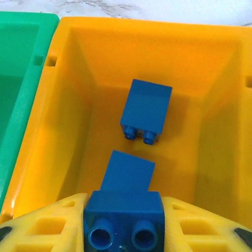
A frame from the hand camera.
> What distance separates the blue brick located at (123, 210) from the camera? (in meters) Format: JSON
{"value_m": 0.072}
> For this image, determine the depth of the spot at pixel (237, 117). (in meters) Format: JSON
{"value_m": 0.108}
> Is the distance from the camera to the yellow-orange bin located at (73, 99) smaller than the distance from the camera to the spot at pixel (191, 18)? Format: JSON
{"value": true}
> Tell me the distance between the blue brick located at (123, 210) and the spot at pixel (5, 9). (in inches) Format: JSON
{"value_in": 10.8}
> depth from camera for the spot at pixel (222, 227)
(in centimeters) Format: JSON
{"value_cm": 6.4}
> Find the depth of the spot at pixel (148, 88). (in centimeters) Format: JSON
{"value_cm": 16.0}
